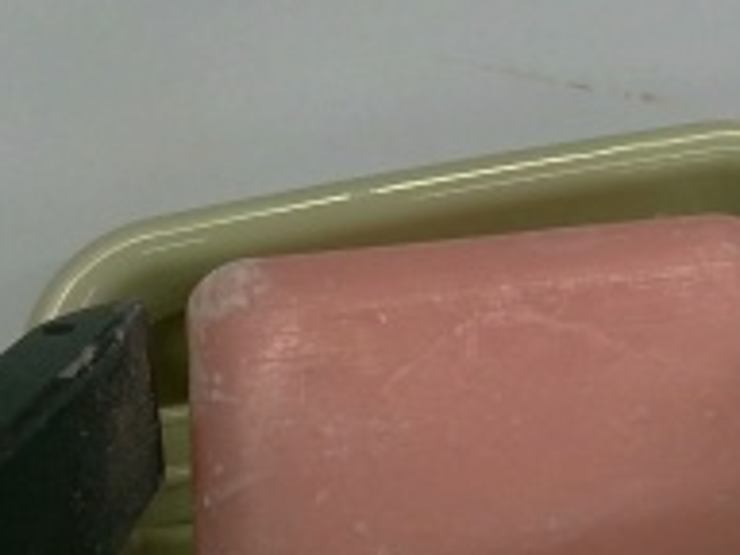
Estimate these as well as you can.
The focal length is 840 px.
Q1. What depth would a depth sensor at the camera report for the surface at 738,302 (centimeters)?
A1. 9.9 cm.

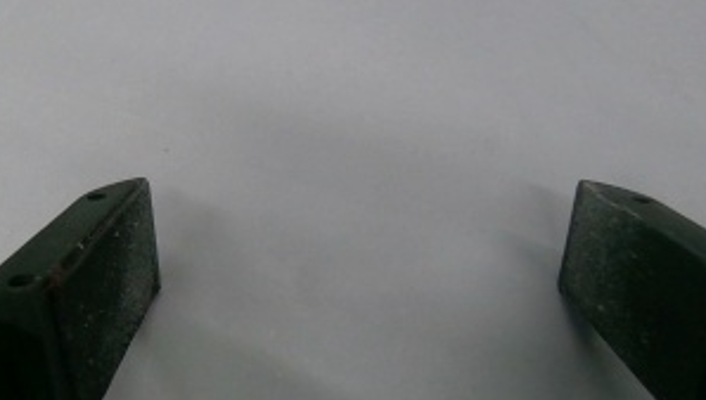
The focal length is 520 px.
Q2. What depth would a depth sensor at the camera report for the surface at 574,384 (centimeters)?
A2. 13.5 cm.

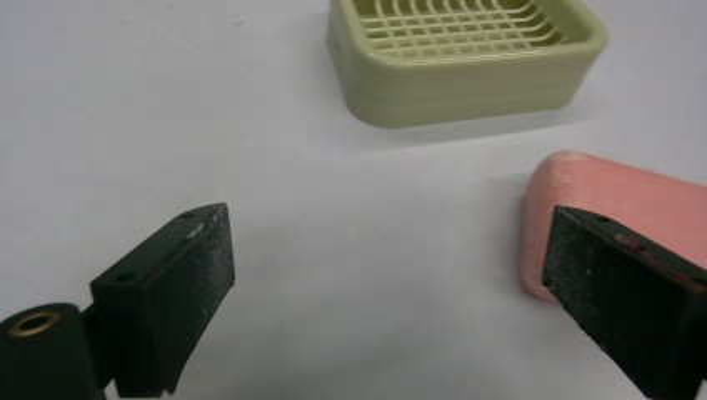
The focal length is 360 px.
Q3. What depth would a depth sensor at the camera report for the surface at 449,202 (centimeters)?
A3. 14.9 cm.

